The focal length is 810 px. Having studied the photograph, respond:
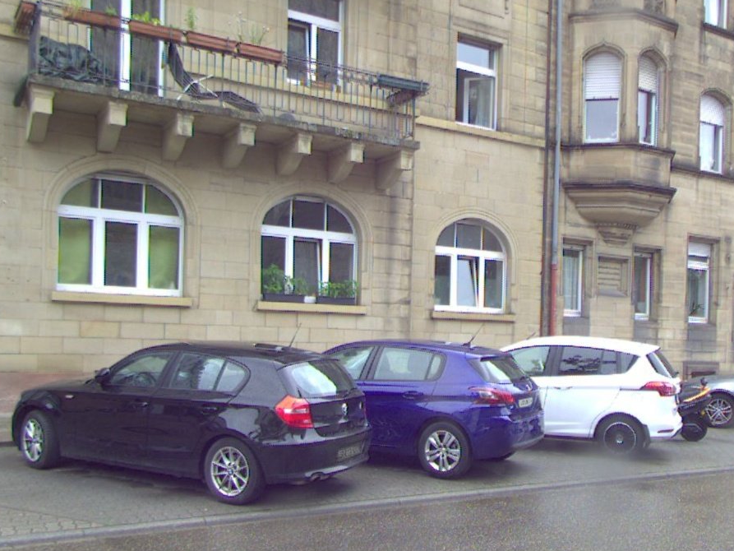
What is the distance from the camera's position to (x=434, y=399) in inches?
353

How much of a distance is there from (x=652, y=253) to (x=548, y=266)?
3.65m

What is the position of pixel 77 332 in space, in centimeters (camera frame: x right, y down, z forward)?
(-446, 86, 1261)

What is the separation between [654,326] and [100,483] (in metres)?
15.4

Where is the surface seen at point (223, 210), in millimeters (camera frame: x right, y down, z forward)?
(-2421, -1023, 13918)

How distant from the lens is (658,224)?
20.0 m

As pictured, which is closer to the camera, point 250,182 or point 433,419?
point 433,419

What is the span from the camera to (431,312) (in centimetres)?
1643

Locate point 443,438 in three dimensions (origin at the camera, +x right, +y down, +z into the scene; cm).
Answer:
(87, 177, 900)

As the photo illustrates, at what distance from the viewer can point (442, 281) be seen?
55.8 feet

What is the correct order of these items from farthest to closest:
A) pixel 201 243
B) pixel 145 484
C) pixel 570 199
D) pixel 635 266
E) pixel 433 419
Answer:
pixel 635 266 → pixel 570 199 → pixel 201 243 → pixel 433 419 → pixel 145 484

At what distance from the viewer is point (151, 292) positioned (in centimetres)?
1318

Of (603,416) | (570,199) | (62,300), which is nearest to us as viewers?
(603,416)

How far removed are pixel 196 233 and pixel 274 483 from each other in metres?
6.54

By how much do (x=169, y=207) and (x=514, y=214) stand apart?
7.39m

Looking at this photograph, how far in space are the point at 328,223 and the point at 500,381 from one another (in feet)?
30.0

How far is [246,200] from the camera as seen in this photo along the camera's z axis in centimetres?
1411

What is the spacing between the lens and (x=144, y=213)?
1346cm

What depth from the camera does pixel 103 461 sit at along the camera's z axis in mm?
8872

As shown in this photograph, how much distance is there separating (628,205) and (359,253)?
6892 millimetres

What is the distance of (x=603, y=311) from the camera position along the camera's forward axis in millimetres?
18858

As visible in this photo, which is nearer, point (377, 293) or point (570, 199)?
point (377, 293)

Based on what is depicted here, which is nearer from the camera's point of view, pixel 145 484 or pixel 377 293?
pixel 145 484
